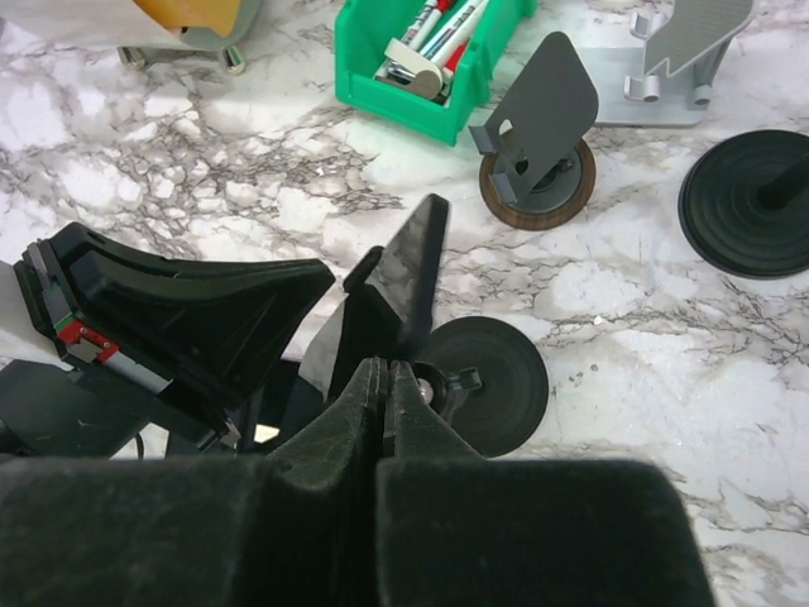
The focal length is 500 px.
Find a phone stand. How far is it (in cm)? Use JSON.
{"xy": [537, 167], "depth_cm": 33.4}
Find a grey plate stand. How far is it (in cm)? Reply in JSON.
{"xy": [655, 82], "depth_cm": 35.6}
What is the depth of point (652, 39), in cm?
35.7
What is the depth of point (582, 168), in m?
0.398
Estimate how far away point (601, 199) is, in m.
0.400
